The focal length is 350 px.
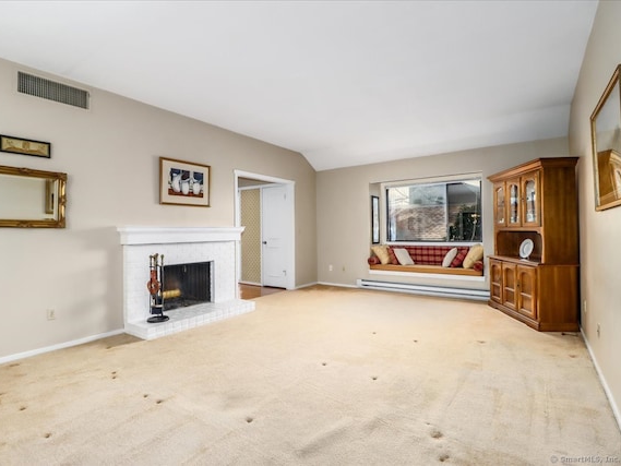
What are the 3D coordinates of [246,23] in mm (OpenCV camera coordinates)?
(-493, -1597, 2631)

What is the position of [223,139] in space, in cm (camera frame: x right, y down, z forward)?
(-135, -145, 532)

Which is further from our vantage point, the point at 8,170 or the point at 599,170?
the point at 8,170

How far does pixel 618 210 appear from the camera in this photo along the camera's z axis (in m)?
2.15

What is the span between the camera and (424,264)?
6.57 m

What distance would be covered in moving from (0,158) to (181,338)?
2.41m

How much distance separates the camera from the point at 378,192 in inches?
282

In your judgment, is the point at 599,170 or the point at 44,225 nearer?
the point at 599,170

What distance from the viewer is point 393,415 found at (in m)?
2.16

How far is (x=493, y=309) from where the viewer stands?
16.5 ft

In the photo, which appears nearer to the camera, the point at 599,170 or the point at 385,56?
the point at 599,170

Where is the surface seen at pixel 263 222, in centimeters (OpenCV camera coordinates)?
(-100, -23, 732)

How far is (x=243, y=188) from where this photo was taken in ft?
24.9

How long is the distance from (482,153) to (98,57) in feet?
17.8

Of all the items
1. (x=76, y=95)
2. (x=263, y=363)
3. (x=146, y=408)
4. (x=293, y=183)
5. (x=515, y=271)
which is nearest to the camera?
(x=146, y=408)

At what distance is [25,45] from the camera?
114 inches

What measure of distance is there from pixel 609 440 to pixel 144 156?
4.81 metres

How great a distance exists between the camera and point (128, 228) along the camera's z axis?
3.89m

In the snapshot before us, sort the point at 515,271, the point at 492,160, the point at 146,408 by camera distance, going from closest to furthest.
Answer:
the point at 146,408 < the point at 515,271 < the point at 492,160

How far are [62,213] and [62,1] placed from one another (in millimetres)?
1953

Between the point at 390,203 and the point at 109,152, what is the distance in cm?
513

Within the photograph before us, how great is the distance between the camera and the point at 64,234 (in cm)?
349

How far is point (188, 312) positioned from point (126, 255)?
1051mm
